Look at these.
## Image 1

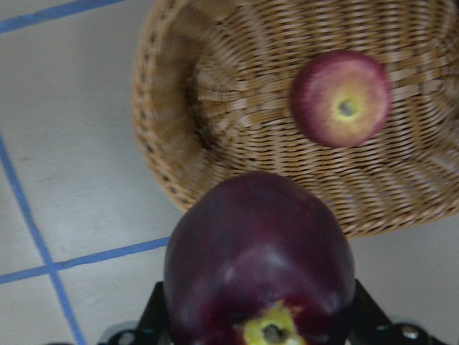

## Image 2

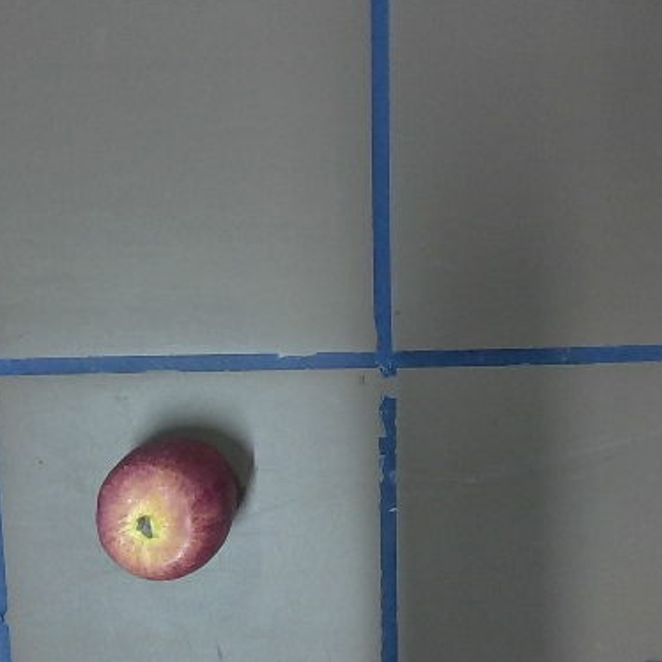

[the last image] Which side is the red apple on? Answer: left
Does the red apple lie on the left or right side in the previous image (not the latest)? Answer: right
